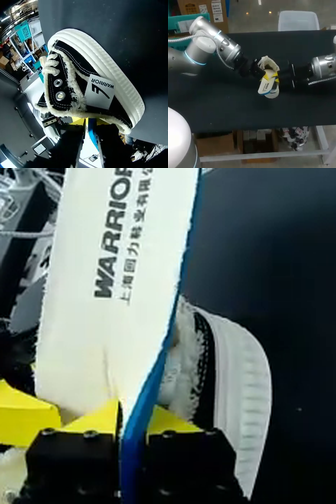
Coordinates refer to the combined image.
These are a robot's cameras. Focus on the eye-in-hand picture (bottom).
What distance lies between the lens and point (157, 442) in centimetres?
8.5

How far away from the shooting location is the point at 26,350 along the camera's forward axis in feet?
0.591

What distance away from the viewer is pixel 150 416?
0.094m

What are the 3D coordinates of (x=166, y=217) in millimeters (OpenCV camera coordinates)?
(0, -36, 89)

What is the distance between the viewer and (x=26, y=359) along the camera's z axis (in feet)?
0.566

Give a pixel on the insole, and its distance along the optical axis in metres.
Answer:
(117,243), 0.100 metres

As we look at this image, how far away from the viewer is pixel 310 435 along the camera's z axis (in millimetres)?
120

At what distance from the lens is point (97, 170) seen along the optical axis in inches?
4.01

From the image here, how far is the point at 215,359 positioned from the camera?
4.97 inches

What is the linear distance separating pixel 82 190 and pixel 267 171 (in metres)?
0.138

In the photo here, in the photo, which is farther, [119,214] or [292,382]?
[292,382]

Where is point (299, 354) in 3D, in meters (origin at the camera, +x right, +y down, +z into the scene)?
(0.063, 0.010, 0.136)

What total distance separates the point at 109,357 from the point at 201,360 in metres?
0.039

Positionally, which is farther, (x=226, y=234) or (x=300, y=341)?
(x=226, y=234)

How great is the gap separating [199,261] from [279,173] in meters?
0.083

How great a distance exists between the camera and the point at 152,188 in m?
0.091

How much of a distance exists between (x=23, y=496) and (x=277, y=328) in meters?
0.132
